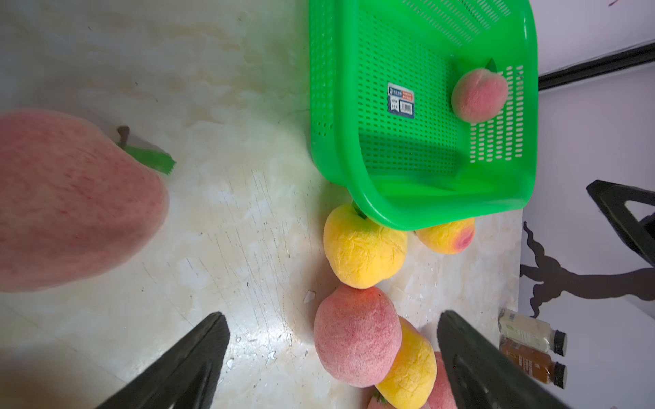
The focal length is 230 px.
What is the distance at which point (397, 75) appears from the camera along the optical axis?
0.287 m

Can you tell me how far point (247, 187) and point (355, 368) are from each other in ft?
0.523

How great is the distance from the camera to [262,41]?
192 mm

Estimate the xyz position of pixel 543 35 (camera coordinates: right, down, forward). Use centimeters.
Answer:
(48.7, -34.5, 51.9)

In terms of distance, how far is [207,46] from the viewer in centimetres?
16.9

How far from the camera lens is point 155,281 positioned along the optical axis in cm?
15.4

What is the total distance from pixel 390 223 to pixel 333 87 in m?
0.085

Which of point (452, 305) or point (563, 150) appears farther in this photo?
point (563, 150)

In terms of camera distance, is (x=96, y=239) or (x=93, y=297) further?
(x=93, y=297)

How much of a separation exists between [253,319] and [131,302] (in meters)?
0.085

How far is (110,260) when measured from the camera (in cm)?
10.1

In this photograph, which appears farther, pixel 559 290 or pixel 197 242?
pixel 559 290

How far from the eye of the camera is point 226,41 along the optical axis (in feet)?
0.577

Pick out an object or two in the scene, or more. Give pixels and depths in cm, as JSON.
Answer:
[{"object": "pink peach", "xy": [70, 197], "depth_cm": 8.5}]

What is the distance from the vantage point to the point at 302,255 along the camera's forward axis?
219mm

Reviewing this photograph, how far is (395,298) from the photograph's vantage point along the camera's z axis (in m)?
0.305

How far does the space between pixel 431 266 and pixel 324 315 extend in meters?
0.222

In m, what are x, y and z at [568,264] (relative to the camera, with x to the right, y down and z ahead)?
(0.628, 0.169, 0.602)
